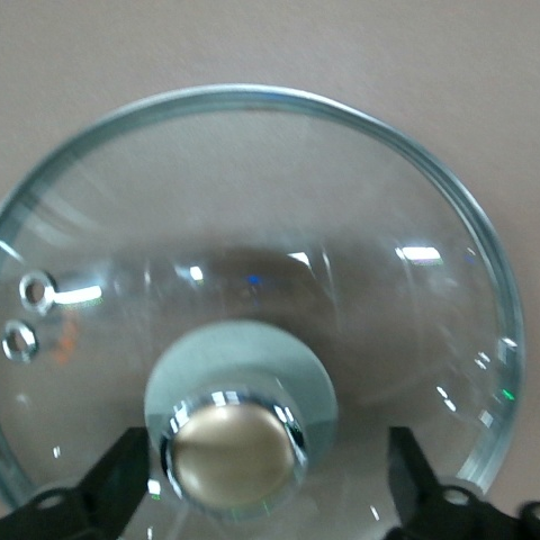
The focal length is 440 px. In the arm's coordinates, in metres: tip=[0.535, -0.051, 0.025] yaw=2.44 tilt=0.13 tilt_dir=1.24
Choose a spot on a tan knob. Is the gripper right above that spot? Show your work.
Tan knob: pixel (235, 453)
Going straight down, the gripper lands at: (269, 439)
Gap right in the image ≈ -0.010 m
Gap up in the image ≈ 0.012 m, after correcting for the viewing angle (in raw pixels, the point is below the landing spot)
Image right, in the arm's axes = (cos(yaw), sin(yaw)) = (cos(2.44), sin(2.44)) = (-0.764, 0.645)
Image up, in the arm's axes = (-sin(yaw), cos(yaw)) = (-0.645, -0.764)
Move = gap right * image right + gap up * image up = -0.010 * (-0.764, 0.645) + 0.012 * (-0.645, -0.764) = (0.000, -0.016) m
Target = tip + move = (0.535, -0.051) + (0.000, -0.016) = (0.535, -0.067) m
Length of the move = sqrt(0.000^2 + (-0.016)^2) = 0.016 m
Lined up (within 0.02 m)? 0.016 < 0.02, so yes
